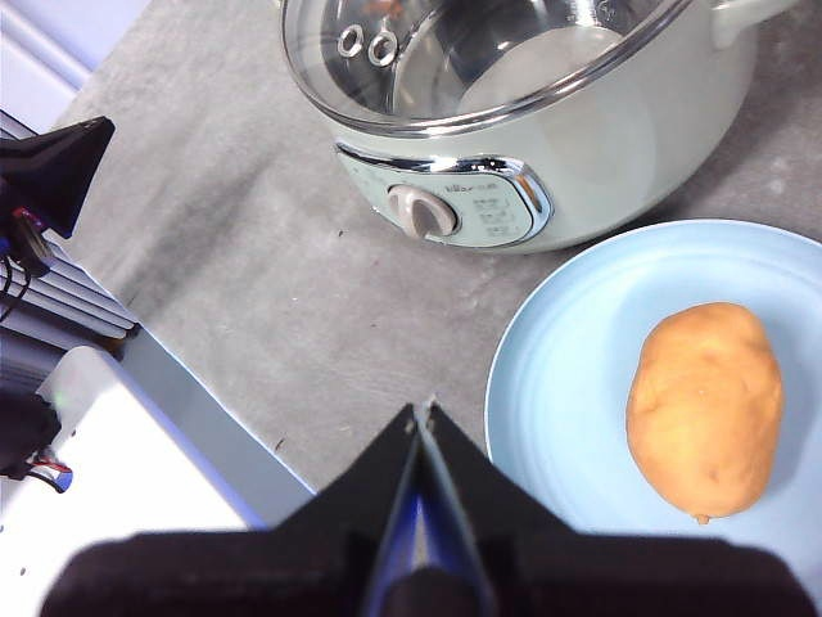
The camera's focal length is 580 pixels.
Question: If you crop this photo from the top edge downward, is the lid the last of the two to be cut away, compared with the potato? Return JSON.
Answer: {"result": "no"}

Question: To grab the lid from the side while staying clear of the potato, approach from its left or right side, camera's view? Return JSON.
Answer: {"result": "left"}

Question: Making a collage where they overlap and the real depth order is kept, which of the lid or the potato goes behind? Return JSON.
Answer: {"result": "the lid"}

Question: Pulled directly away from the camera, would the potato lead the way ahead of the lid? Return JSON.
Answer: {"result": "no"}

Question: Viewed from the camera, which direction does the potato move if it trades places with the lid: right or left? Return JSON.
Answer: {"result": "left"}

